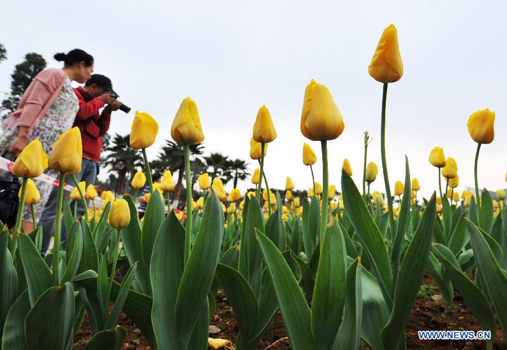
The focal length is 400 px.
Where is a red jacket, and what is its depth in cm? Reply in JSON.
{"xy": [91, 124], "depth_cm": 319.2}
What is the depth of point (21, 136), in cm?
251.0
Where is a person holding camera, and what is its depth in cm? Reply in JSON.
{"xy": [89, 142], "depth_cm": 317.8}
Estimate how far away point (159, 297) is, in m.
1.180
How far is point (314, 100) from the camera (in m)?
1.162
